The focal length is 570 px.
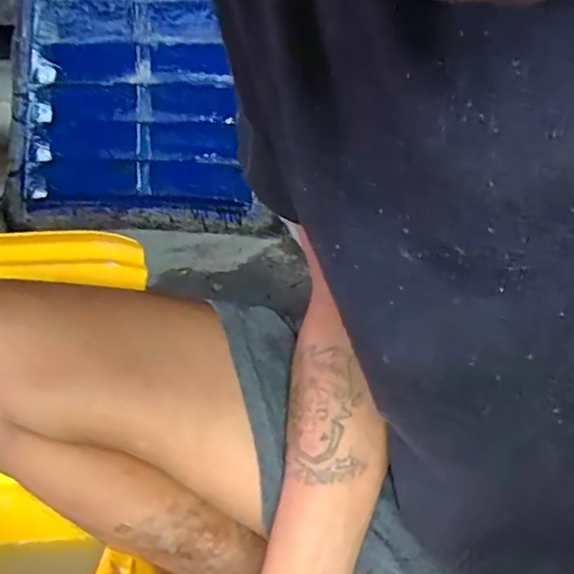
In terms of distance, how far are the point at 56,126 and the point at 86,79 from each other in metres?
0.131

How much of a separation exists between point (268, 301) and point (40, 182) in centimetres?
65.2

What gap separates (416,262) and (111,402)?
0.241m

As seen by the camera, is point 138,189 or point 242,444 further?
point 138,189

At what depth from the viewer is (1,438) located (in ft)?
1.277

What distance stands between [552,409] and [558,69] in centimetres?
12.1

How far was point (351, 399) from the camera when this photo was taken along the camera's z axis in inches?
14.93

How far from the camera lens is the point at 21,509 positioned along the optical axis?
0.581 meters

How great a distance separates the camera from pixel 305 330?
41.3 cm

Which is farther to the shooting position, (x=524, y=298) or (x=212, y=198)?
(x=212, y=198)

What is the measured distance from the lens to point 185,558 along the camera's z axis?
426mm

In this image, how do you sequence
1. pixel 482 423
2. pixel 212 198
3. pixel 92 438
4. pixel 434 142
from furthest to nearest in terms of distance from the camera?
pixel 212 198
pixel 92 438
pixel 482 423
pixel 434 142

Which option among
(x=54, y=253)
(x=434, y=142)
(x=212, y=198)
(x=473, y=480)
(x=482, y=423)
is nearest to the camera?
(x=434, y=142)

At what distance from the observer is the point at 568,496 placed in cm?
22.3

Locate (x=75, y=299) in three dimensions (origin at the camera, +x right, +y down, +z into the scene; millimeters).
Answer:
(-156, 9, 436)

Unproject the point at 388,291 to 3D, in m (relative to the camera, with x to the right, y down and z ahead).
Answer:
(0.045, 0.002, 0.246)

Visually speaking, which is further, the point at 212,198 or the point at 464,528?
the point at 212,198

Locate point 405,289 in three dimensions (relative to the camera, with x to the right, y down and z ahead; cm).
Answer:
(5.2, 0.1, 24.1)

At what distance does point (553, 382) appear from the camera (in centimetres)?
19.2

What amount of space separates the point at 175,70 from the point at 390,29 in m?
1.289

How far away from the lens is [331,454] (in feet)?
1.218

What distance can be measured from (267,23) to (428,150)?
9.9cm

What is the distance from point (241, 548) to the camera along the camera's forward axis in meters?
0.430
